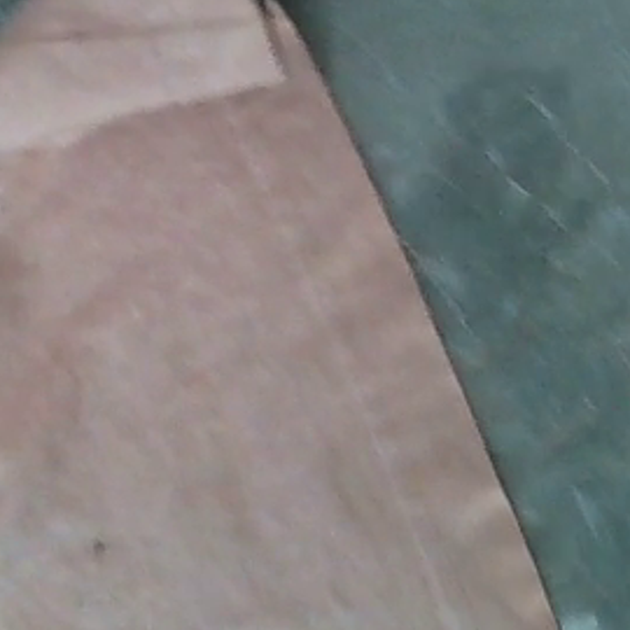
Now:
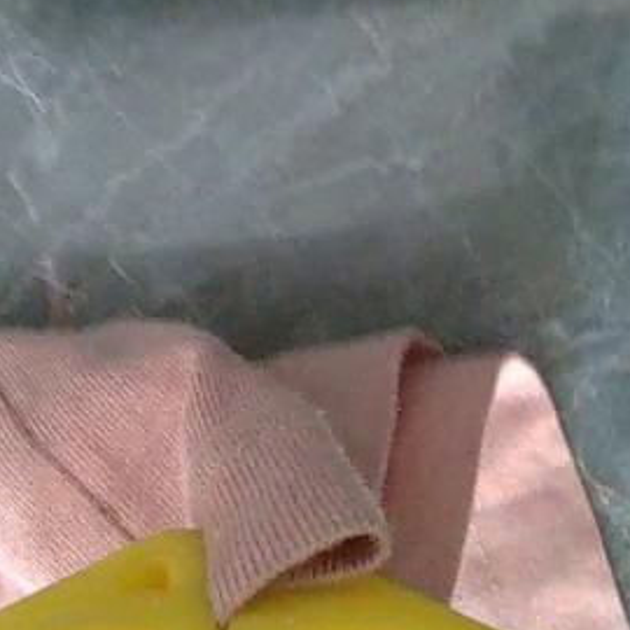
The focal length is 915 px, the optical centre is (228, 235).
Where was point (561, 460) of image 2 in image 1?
[393, 241]
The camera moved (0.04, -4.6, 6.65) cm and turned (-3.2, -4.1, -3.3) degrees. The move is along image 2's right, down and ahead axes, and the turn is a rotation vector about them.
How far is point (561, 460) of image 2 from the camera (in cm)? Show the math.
In image 1: (393, 241)
Lens distortion: small
Without the rotation = (393, 241) rotated by (3.2, 4.1, 3.3) degrees = (463, 201)
Parallax in y = 201 - 460 = -259 px
Pixels from centre = 201 - 235 = -34 px
Depth = (focal length × move down - pixels from centre × move ahead) / parallax = (915 × (-4.6) - (-34) × 6.65) / (-259) = (-4209 - (-226.1)) / (-259) = -3982.9 / (-259) = 15.4 cm
